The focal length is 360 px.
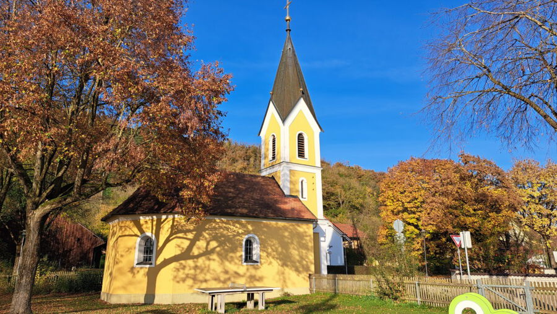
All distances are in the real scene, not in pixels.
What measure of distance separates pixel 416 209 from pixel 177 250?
25.4 m

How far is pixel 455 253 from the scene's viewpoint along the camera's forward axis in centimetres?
3102

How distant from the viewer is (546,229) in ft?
90.9

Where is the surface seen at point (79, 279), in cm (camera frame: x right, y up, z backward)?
(-1172, -718, -2098)

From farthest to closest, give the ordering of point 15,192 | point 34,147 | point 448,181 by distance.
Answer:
point 448,181, point 15,192, point 34,147

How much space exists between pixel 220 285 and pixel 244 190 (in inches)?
239

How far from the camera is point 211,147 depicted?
12906mm

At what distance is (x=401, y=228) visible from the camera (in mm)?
16766

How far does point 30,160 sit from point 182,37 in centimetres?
1047

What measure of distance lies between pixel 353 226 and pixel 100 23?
146 feet

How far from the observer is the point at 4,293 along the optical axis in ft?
65.2

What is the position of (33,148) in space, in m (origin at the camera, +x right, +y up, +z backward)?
(-6.83, 0.22, -9.92)

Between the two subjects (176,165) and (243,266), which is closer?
(176,165)

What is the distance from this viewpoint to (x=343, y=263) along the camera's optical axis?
33000 mm

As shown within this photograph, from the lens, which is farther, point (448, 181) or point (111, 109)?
point (448, 181)

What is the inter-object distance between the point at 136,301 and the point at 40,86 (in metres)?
10.4

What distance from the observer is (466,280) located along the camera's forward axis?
46.9 feet

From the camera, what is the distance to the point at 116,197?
2013 inches

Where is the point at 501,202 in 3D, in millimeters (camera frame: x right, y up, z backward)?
(17894, -3673, -28578)

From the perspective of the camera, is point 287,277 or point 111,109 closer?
point 111,109

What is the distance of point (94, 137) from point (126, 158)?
152 centimetres

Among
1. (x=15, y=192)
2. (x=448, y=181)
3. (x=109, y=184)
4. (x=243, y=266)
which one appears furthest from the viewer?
(x=448, y=181)

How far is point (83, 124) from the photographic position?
1220 cm
